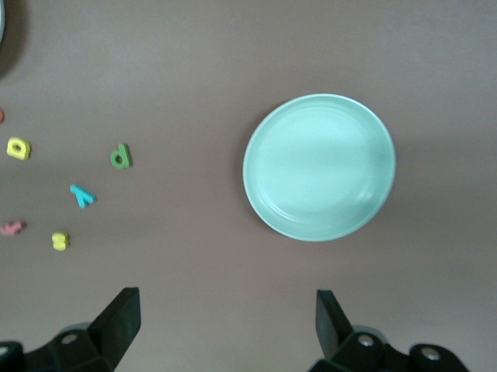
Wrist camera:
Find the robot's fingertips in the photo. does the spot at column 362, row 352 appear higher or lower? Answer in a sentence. In the photo, the spot at column 362, row 352 appears lower than the robot's fingertips.
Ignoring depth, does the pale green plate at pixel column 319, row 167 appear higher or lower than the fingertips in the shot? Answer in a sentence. The pale green plate at pixel column 319, row 167 is higher in the shot.
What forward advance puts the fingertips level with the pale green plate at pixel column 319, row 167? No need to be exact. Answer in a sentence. Only counting the approach direction, the pale green plate at pixel column 319, row 167 is forward of the fingertip plane by 25cm.
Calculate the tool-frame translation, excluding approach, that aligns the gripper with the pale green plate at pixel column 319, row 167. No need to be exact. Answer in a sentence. It's 11cm to the right and 6cm up in the gripper's frame.
